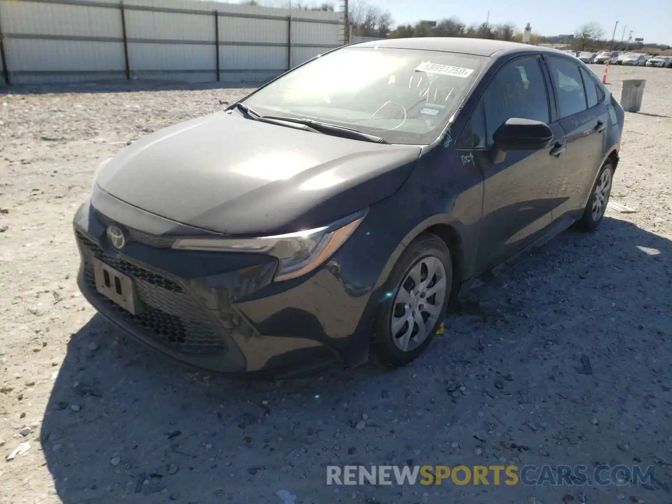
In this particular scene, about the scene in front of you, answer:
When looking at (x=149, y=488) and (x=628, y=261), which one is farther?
(x=628, y=261)

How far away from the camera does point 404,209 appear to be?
103 inches

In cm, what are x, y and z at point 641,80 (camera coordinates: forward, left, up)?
(1413, -786, 442)

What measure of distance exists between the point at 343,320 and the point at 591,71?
4048 mm

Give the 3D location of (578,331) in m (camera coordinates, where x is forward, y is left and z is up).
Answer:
(3.51, -1.55, -0.51)

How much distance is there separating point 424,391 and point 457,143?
133cm

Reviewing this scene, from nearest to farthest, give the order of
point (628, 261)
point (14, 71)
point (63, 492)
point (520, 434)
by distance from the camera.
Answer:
1. point (63, 492)
2. point (520, 434)
3. point (628, 261)
4. point (14, 71)

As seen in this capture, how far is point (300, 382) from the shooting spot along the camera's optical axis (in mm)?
2852

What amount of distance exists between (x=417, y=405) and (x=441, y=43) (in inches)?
94.7

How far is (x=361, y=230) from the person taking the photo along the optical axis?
2410 mm

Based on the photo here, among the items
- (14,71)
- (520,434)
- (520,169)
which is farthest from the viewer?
(14,71)

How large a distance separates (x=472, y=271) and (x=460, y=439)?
108 centimetres

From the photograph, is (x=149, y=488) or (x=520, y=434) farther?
(x=520, y=434)

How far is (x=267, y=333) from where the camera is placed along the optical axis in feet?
7.53

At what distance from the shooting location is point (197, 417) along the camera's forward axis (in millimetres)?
2553

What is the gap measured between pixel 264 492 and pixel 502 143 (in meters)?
2.21

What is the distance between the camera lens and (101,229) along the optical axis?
257 centimetres

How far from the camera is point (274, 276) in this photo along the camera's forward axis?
7.32 ft

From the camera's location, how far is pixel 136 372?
9.25 ft

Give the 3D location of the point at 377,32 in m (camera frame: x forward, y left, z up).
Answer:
(55.88, -4.21, 22.27)

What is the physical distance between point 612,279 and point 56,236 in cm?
441

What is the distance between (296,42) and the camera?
2194 cm

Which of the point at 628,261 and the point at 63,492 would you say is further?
the point at 628,261
